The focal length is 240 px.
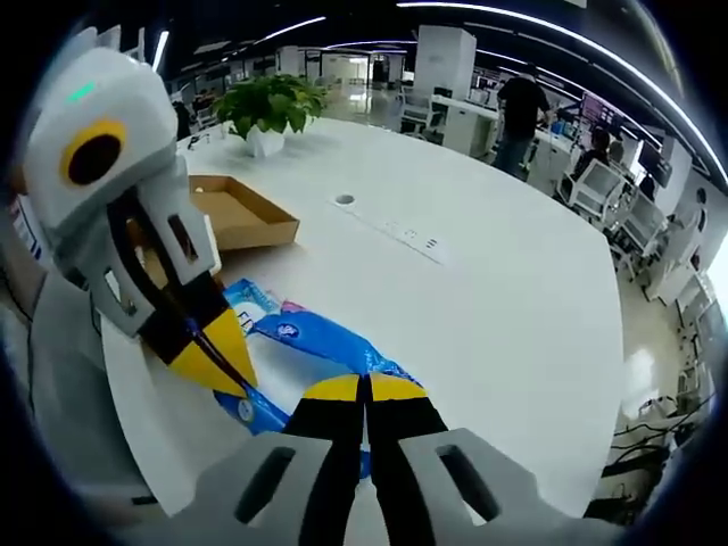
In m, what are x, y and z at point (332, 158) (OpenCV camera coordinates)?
(-0.099, -0.337, 0.678)

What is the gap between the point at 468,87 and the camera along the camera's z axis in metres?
3.778

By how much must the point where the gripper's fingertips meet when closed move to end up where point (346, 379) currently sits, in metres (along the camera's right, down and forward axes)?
(-0.020, -0.005, -0.028)

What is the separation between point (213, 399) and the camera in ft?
0.698

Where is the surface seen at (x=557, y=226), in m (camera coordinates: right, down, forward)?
(0.541, -0.116, 0.504)

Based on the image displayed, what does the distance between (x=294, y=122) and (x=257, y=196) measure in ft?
1.173

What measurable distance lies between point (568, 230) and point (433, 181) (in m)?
0.430

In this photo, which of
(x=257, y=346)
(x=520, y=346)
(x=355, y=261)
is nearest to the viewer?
(x=257, y=346)

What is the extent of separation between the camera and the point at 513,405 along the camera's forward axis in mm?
219

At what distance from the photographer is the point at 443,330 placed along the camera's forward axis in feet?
0.977

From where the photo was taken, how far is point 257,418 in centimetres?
10.5

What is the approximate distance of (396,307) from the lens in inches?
12.64

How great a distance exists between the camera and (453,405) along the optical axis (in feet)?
0.747

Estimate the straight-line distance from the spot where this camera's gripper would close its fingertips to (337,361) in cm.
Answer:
2.7

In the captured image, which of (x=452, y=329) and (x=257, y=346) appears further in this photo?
(x=452, y=329)

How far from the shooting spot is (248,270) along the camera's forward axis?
0.358 metres

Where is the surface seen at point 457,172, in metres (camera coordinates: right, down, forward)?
(0.286, -0.296, 0.658)

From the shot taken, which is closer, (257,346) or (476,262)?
(257,346)

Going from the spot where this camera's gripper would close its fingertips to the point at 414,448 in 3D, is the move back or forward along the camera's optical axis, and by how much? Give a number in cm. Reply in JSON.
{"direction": "back", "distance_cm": 7.7}

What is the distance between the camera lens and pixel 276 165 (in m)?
0.648

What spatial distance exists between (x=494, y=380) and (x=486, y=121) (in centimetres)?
326.1

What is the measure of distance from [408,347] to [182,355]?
0.814ft

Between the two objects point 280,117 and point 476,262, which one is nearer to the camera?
point 476,262

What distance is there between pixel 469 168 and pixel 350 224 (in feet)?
1.666

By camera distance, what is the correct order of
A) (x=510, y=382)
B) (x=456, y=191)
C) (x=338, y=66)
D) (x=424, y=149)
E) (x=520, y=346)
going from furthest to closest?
1. (x=338, y=66)
2. (x=424, y=149)
3. (x=456, y=191)
4. (x=520, y=346)
5. (x=510, y=382)

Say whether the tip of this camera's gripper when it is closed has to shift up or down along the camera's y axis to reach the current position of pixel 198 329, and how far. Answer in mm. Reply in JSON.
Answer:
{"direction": "up", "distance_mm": 25}

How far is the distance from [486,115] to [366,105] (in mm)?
3364
